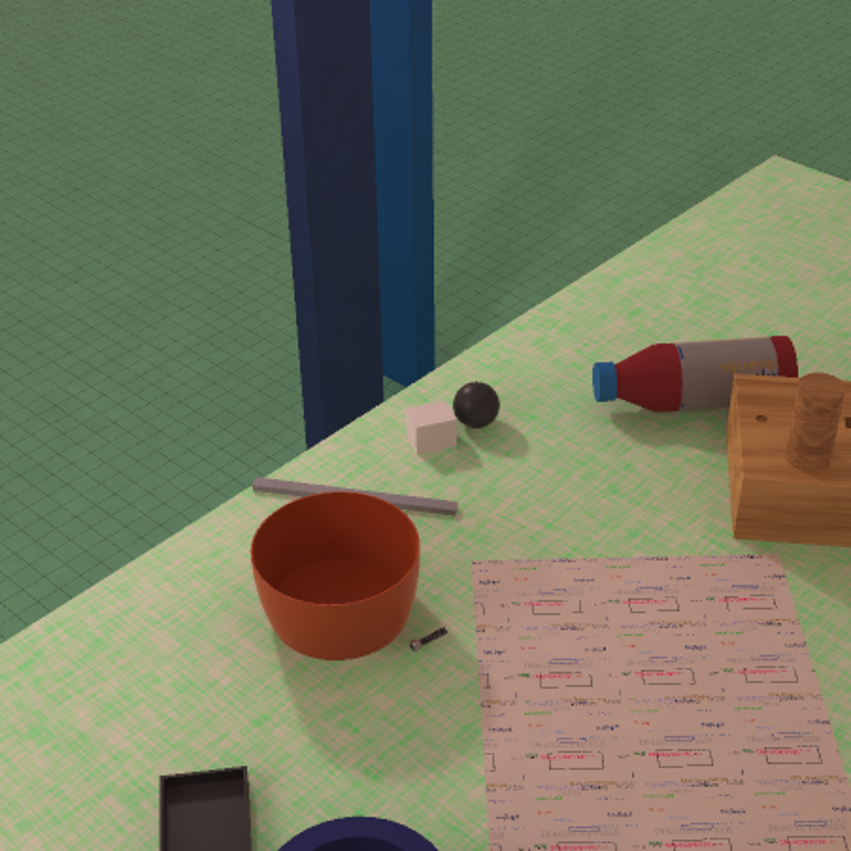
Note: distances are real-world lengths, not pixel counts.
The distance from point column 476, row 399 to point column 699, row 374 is 16.8 cm.
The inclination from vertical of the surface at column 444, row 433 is 1°.
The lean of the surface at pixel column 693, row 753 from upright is 90°.
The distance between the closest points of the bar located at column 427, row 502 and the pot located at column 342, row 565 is 5.7 cm.
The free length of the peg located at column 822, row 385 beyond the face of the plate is 6.1 cm.
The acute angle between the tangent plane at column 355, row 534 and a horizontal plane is 80°.
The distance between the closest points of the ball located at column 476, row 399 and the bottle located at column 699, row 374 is 7.5 cm.
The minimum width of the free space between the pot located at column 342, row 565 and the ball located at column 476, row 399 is 15.2 cm.
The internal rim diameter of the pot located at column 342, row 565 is 10.5 cm.
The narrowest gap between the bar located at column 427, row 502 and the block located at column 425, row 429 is 5.4 cm.
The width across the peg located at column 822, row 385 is 3.0 cm.
